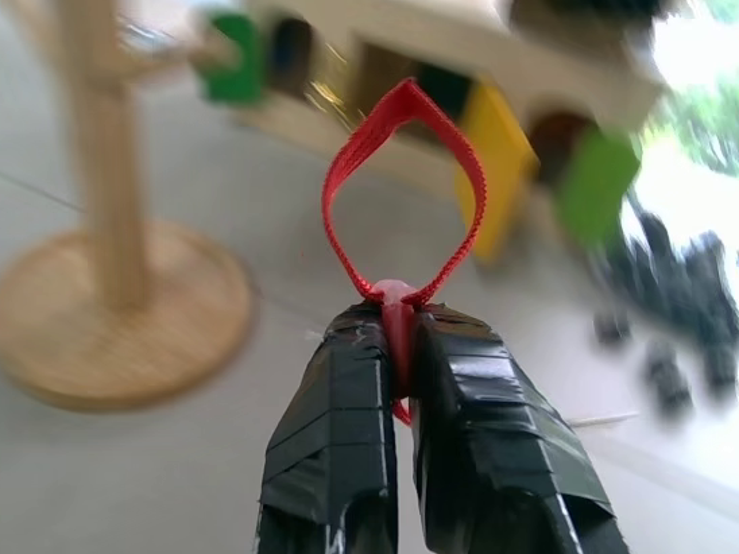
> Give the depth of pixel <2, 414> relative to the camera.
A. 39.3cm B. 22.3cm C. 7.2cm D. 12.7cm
B. 22.3cm
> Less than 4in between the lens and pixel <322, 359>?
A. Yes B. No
A. Yes
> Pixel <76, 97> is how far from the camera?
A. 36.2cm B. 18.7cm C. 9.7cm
B. 18.7cm
